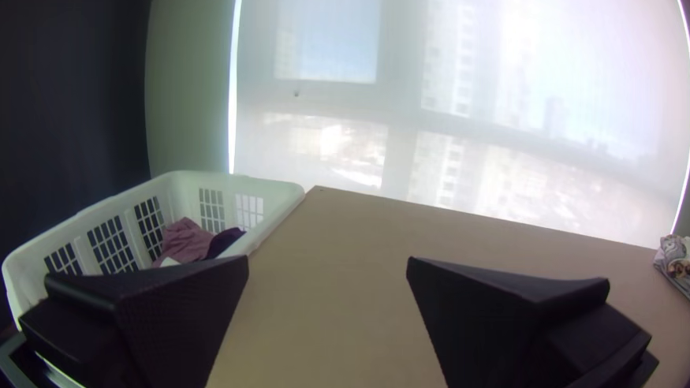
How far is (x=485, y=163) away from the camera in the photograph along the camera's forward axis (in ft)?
2.28

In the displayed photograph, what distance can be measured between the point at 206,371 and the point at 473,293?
0.09 meters

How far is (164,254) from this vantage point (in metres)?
0.57

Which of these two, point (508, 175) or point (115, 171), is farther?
point (115, 171)

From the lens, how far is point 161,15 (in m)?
0.80

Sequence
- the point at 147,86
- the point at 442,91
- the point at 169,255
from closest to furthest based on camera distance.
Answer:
the point at 169,255, the point at 442,91, the point at 147,86

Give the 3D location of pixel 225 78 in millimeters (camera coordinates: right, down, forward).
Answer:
(-407, -401, 812)

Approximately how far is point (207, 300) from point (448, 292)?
0.247 feet

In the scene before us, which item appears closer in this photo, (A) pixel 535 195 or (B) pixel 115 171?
(A) pixel 535 195

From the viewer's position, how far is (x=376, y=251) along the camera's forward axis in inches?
14.91

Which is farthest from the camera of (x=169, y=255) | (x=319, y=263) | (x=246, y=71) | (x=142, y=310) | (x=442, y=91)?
(x=246, y=71)

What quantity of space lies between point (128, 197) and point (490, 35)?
996mm

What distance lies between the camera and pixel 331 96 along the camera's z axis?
2.403 ft

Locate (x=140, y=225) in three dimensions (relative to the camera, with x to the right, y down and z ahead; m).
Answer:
(-0.489, 0.078, 0.517)

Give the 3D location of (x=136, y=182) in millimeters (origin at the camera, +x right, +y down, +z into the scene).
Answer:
(-977, -55, 1008)

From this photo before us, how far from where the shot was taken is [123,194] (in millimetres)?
473

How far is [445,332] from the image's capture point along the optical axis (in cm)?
7.8

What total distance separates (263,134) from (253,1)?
46.5 centimetres

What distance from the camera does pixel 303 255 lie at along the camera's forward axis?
35.0cm

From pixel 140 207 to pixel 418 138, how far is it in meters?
0.74

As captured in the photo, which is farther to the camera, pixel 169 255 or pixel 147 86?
pixel 147 86

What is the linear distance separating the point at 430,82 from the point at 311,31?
367 millimetres

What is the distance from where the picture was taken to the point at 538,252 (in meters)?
0.39
